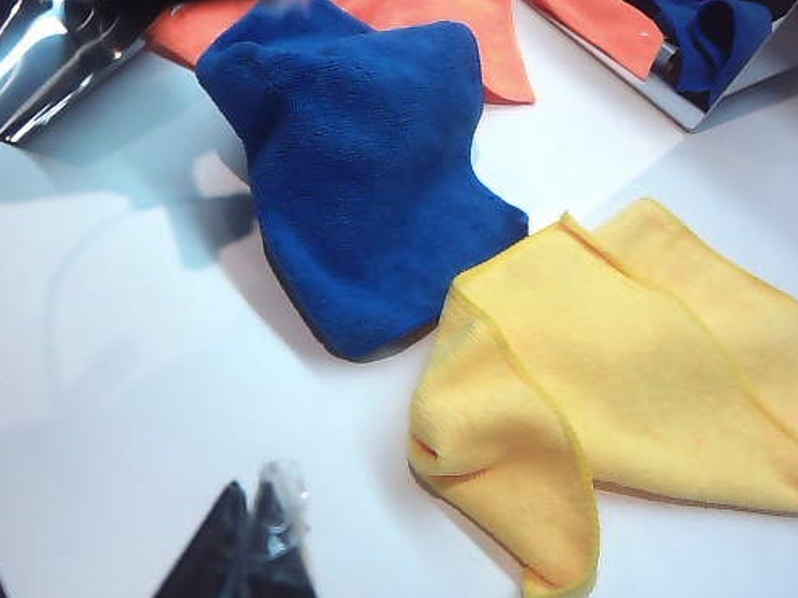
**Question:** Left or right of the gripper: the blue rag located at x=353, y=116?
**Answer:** right

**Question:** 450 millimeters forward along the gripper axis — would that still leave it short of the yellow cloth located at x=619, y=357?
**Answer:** nope

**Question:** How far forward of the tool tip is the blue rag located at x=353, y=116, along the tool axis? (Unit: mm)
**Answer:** approx. 284 millimeters

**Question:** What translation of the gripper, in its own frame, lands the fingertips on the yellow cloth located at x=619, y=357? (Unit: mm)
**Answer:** right: 149 millimeters, down: 166 millimeters, forward: 208 millimeters

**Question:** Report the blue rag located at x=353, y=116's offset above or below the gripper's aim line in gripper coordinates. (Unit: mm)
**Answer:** down: 74 millimeters

